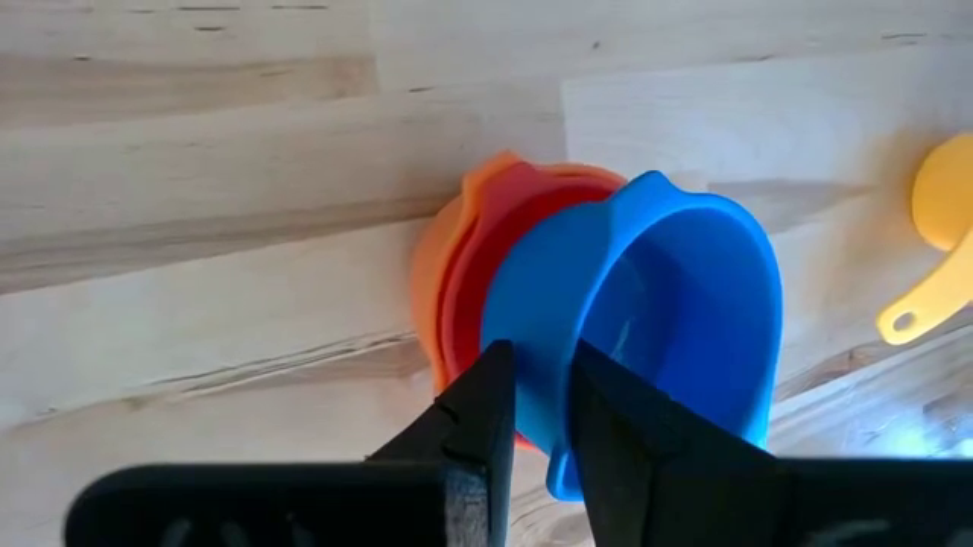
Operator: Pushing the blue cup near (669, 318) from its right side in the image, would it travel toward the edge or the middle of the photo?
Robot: the middle
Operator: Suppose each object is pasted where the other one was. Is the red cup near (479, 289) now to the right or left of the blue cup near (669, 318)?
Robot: right
